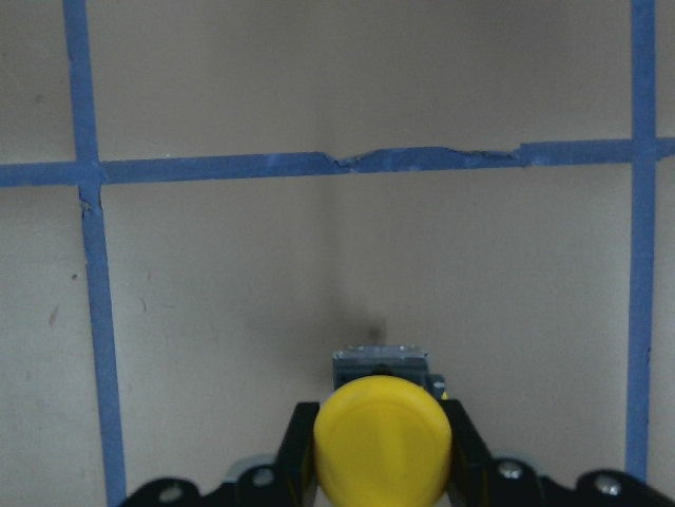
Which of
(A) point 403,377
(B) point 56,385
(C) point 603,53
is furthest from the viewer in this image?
(B) point 56,385

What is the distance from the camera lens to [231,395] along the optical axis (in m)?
0.23

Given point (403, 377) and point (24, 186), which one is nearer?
point (403, 377)

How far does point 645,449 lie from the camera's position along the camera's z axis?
223mm

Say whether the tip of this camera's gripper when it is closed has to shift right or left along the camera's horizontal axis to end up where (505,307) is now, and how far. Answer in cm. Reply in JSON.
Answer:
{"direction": "right", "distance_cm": 6.2}

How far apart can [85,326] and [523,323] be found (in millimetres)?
198

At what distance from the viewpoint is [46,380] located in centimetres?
22.8

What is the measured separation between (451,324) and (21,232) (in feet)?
0.65

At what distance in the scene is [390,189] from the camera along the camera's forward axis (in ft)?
0.70

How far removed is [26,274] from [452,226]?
0.634ft

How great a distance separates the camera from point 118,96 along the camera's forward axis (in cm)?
21.1

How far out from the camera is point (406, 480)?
134 mm

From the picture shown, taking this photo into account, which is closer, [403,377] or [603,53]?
[403,377]

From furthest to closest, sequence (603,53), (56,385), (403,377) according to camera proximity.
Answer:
(56,385), (603,53), (403,377)

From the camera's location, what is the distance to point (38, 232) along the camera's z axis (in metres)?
0.22

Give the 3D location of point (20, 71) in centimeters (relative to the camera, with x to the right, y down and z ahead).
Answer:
(-13.8, -8.0, 21.1)

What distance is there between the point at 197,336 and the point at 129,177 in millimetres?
77

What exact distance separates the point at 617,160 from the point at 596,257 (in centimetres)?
4.2

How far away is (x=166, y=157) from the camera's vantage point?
214mm

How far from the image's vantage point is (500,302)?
0.712 ft

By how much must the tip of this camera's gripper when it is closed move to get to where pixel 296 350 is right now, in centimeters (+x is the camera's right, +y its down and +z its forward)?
(-3.1, -1.5, 6.2)

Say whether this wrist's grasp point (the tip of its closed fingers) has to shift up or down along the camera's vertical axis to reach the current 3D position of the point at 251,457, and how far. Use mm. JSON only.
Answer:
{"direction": "down", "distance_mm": 36}

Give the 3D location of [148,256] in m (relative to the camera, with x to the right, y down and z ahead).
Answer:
(-0.085, 0.000, 0.219)

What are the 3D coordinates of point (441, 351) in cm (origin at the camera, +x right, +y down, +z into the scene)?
(4.6, 4.3, 22.0)

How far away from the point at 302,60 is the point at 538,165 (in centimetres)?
11.0

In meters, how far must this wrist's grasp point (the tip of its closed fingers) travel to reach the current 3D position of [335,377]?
0.03
